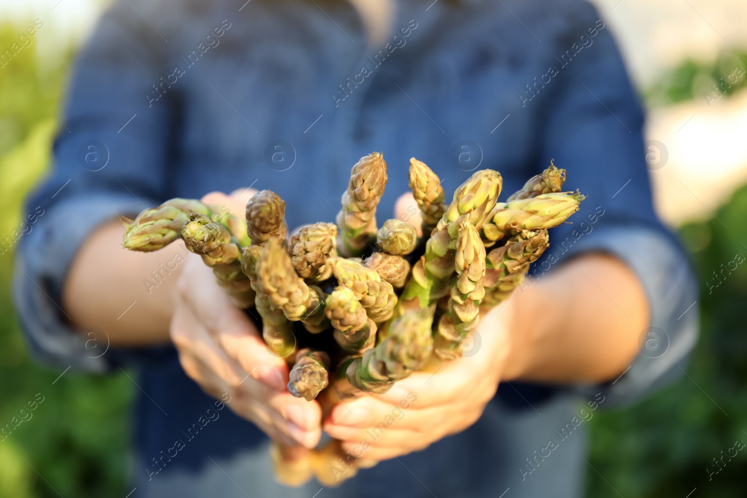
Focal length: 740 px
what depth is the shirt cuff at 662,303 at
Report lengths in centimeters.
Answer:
49.5cm
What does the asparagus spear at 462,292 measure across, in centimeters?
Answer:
1.3cm
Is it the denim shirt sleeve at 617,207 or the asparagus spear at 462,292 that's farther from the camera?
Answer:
the denim shirt sleeve
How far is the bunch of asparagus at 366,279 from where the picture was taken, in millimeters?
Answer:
298mm
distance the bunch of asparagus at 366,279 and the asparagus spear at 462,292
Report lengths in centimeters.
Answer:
3.9cm
